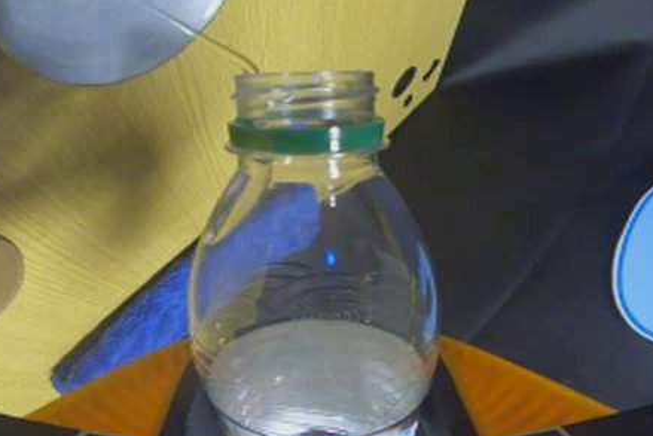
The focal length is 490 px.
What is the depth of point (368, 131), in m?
0.100
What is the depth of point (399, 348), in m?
0.105
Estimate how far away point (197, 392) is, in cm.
11.1
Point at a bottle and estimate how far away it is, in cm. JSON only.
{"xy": [308, 283], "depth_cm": 10.1}
